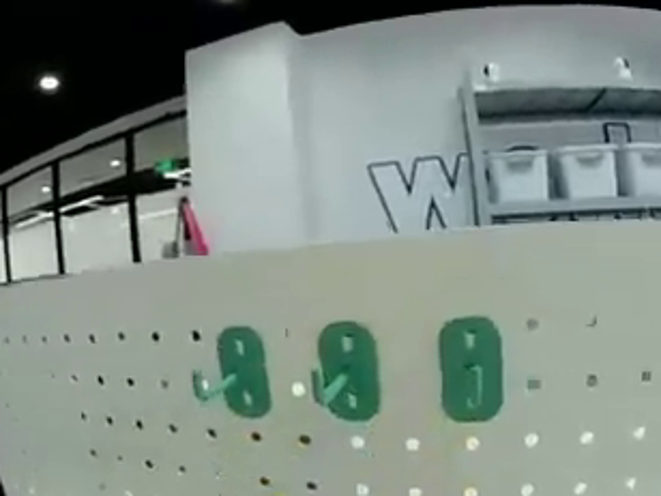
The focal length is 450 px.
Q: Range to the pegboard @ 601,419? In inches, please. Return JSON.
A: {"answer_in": 6.1}
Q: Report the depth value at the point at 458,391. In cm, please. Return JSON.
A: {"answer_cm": 17.5}
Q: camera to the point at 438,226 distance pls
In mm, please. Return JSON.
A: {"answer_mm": 2557}
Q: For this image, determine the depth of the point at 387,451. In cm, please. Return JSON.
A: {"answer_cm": 18.5}
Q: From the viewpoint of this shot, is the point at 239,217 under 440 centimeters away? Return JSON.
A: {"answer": true}
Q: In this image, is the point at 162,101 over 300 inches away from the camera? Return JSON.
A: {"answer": false}
